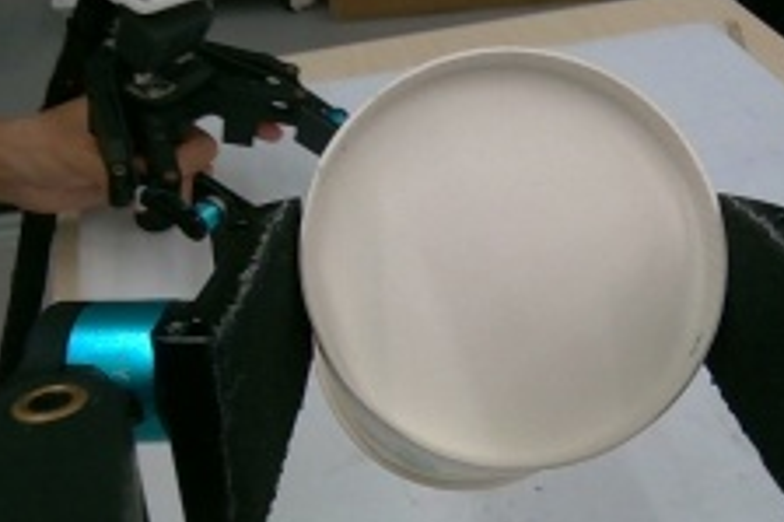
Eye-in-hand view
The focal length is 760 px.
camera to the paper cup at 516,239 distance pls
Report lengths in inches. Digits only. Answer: 4
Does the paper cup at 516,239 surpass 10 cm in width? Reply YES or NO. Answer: NO.
